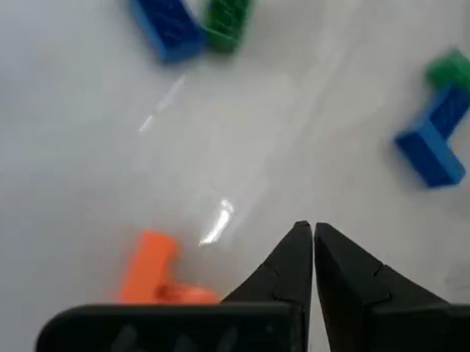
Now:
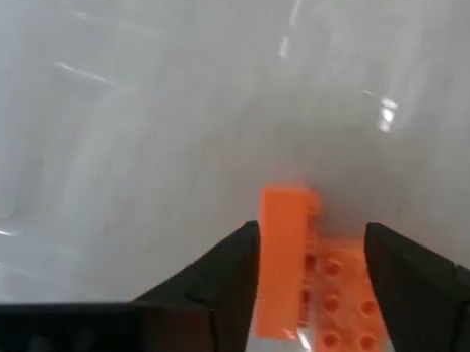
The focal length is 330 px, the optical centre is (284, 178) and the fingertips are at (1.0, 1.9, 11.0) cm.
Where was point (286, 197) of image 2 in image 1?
[158, 240]
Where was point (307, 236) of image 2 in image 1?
[164, 270]
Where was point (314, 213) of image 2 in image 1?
[173, 256]
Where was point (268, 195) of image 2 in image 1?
[145, 237]
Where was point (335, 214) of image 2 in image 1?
[182, 265]
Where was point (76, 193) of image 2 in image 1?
out of view
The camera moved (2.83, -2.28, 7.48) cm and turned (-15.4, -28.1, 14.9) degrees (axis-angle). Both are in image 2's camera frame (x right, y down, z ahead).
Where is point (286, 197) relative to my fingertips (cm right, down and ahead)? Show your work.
In image 1: (158, 240)
Lens distortion: small
Corrected for the turn = (158, 240) rotated by (15.4, 28.1, -14.9) degrees = (333, 156)
Parallax in x = 333 - 286 = 47 px
Pixels from centre = 333 - 284 = 49 px
Depth = (focal length × move right - pixels from centre × move ahead) / parallax = (330 × 2.83 - 49 × 7.48) / 47 = (933.9 - 366.52) / 47 = 567.38 / 47 = 12.1 cm
Right of the camera = (x - centre x) × depth / focal length = (286 - 284) × 12.1 / 330 = 0.1 cm
Down from the camera = (y - centre y) × depth / focal length = (197 - 178) × 12.1 / 330 = 0.7 cm
Offset = (right, down, depth) - fingertips = (0.1, 0.7, 12.1) - (1.0, 1.9, 11.0) = (-0.9, -1.2, 1.1) cm
Between the fingers? maybe
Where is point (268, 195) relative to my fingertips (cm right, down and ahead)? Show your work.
In image 1: (145, 237)
Lens distortion: small
Corrected for the turn = (145, 237) rotated by (15.4, 28.1, -14.9) degrees = (321, 156)
Parallax in x = 321 - 268 = 53 px
Pixels from centre = 321 - 284 = 37 px
Depth = (focal length × move right - pixels from centre × move ahead) / parallax = (330 × 2.83 - 37 × 7.48) / 53 = (933.9 - 276.76) / 53 = 657.14 / 53 = 12.4 cm
Right of the camera = (x - centre x) × depth / focal length = (268 - 284) × 12.4 / 330 = -0.6 cm
Down from the camera = (y - centre y) × depth / focal length = (195 - 178) × 12.4 / 330 = 0.6 cm
Offset = (right, down, depth) - fingertips = (-0.6, 0.6, 12.4) - (1.0, 1.9, 11.0) = (-1.6, -1.3, 1.4) cm
Between the fingers? no
